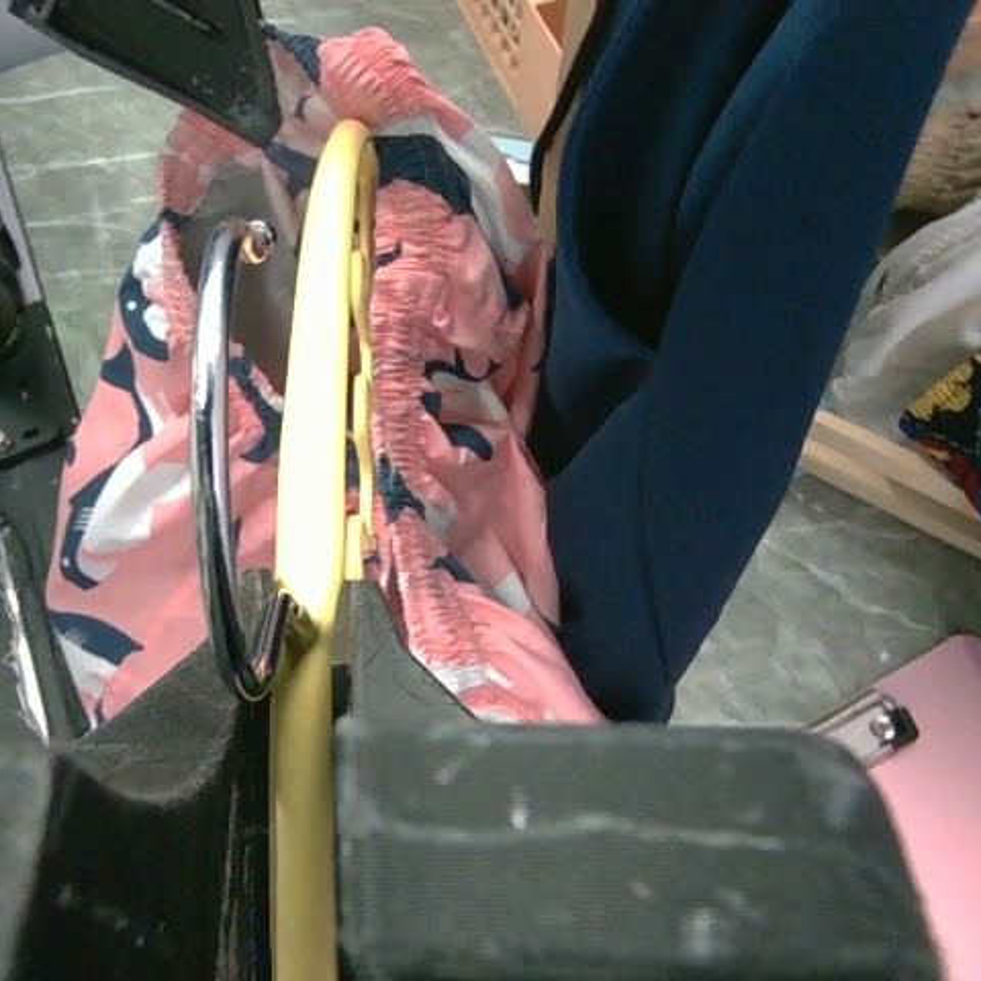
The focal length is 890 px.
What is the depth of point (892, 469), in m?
0.452
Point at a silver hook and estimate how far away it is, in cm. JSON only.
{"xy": [244, 669], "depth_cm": 9.9}
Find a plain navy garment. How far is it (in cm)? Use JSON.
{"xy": [755, 101], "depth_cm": 14.0}
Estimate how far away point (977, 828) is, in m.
0.407
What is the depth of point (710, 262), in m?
0.160
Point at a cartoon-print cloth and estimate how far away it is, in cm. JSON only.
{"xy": [448, 307], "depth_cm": 30.2}
